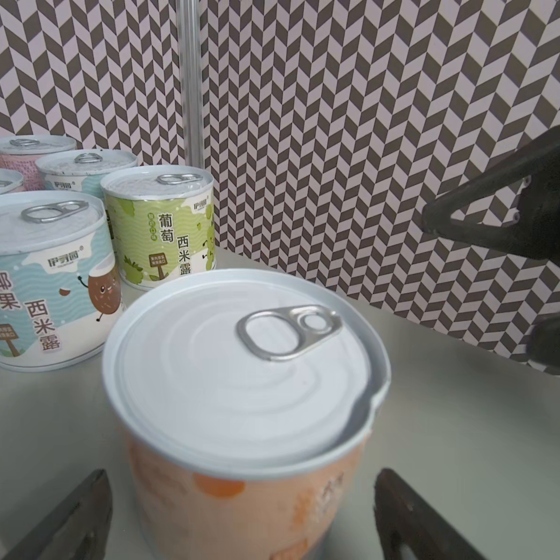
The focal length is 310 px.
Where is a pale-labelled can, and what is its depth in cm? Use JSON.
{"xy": [248, 362], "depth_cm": 8.4}
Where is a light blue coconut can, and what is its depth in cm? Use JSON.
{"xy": [24, 248], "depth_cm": 12.5}
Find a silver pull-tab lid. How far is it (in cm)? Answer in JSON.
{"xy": [316, 323], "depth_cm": 9.8}
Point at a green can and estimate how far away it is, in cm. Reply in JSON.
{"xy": [157, 199], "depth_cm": 18.9}
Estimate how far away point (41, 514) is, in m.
0.107
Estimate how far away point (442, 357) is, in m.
0.178
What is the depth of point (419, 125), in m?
0.508
